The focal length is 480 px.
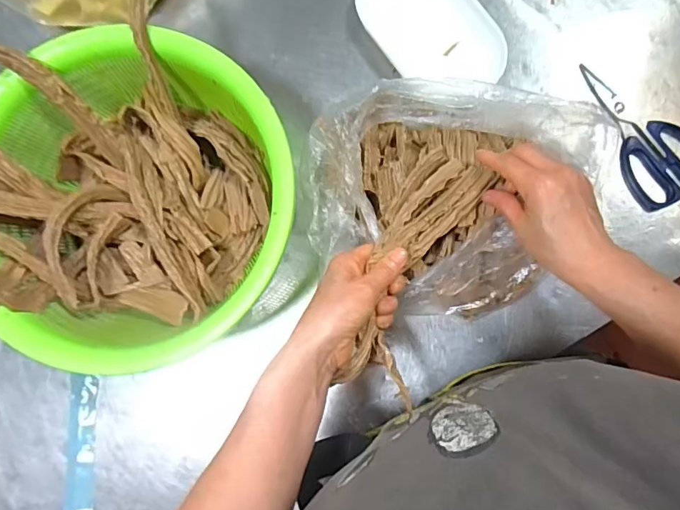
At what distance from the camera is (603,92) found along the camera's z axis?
0.46 meters

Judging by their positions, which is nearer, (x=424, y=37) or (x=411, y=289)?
(x=411, y=289)

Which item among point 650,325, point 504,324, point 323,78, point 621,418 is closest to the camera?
point 621,418

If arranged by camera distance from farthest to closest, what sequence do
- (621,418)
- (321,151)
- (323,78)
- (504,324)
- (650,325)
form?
1. (323,78)
2. (504,324)
3. (321,151)
4. (650,325)
5. (621,418)

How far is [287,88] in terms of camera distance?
52.3 centimetres

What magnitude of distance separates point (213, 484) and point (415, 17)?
447mm

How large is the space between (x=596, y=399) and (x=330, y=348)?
7.81 inches

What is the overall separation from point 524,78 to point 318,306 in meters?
0.32

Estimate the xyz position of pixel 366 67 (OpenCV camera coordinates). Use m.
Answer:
(0.032, -0.199, 0.510)

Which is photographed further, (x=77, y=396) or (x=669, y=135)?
(x=77, y=396)

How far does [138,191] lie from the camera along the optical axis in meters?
0.46

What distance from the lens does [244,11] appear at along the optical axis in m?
0.55

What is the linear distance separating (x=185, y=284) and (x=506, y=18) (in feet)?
1.36

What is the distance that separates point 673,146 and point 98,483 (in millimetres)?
664

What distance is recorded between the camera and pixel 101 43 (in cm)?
44.9

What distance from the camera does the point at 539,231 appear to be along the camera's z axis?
1.146 ft

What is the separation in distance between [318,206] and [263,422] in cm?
18.3

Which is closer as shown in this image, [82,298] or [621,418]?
[621,418]

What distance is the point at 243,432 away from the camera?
33.9 centimetres

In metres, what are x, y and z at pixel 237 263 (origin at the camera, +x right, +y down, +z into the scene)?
(-0.096, 0.008, 0.498)

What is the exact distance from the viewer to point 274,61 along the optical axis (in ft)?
1.73

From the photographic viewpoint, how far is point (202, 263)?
475 mm

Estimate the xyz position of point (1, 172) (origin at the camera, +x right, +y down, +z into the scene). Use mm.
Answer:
(-279, -71, 459)
